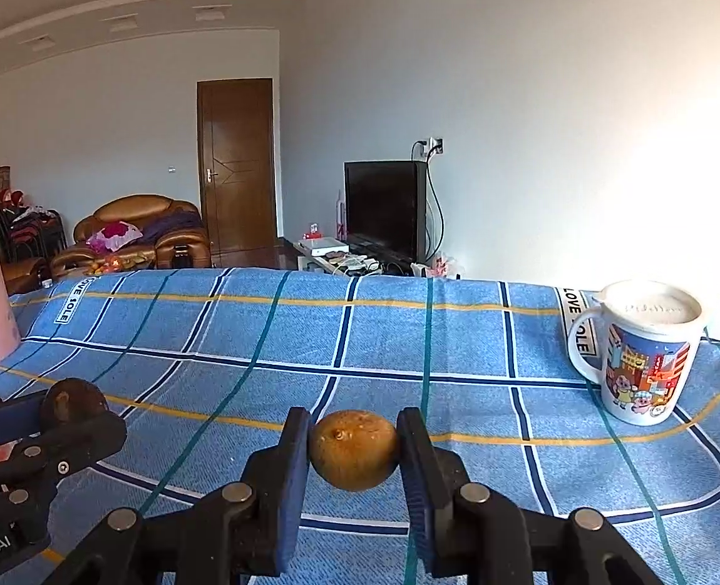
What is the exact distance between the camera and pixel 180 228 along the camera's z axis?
10.882 ft

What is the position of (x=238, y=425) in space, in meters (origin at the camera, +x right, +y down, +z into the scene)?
(-0.090, 0.097, 0.263)

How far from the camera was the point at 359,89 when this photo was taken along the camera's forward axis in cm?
225.0

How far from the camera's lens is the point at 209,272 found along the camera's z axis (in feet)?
1.431

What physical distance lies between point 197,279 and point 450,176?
140.0 centimetres

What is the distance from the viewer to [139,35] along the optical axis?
3.079 meters

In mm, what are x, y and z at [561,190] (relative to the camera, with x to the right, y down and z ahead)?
(645, -337, 1089)

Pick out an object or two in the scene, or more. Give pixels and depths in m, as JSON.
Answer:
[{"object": "television", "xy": [388, 207], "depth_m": 1.781}, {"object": "smaller tan-brown fruit", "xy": [354, 448], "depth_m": 0.100}, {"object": "cartoon mug", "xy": [643, 356], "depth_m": 0.222}, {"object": "sofa", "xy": [131, 210], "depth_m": 3.323}, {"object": "dark fruit", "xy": [74, 398], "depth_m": 0.129}]

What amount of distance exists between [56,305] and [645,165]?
131.5 cm

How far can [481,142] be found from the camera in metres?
1.385

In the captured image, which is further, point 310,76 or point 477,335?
point 310,76

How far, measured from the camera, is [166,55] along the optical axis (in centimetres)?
333.5

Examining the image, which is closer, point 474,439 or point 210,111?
point 474,439

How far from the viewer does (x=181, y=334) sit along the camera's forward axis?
0.374 m

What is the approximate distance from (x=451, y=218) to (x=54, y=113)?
4325 mm

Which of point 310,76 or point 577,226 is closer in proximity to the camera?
point 577,226

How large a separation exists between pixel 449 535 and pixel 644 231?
3.634 ft

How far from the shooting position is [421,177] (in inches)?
59.92
